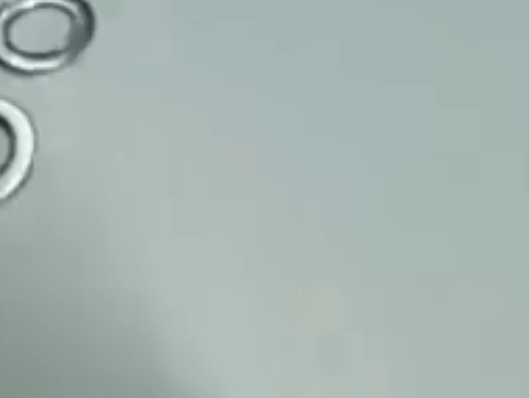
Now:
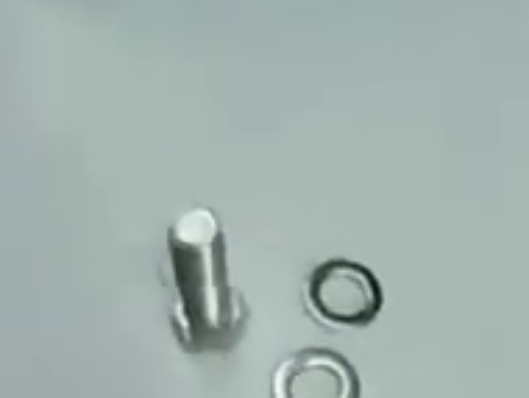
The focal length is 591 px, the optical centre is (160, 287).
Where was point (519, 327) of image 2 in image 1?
[305, 77]
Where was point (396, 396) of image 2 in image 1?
[96, 160]
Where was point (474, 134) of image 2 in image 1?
out of view
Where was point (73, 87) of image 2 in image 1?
out of view
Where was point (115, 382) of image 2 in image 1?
out of view
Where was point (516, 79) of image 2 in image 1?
out of view
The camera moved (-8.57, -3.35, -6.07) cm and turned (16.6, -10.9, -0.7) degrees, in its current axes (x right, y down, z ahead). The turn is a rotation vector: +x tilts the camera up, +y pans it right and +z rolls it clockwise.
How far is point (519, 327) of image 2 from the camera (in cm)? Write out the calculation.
In image 1: (305, 77)
Lens distortion: too large to triangulate
Estimated depth ≈ 23.9 cm
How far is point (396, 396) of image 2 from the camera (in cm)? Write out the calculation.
In image 1: (96, 160)
Lens distortion: too large to triangulate
Estimated depth ≈ 23.3 cm
